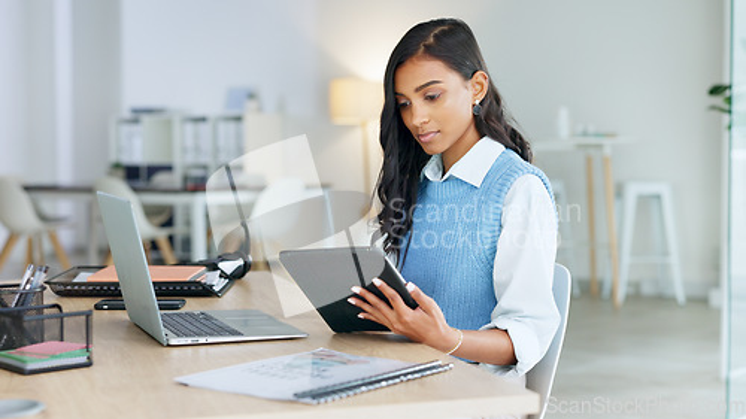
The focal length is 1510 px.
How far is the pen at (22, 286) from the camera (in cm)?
309.6
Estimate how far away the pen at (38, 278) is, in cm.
307.2
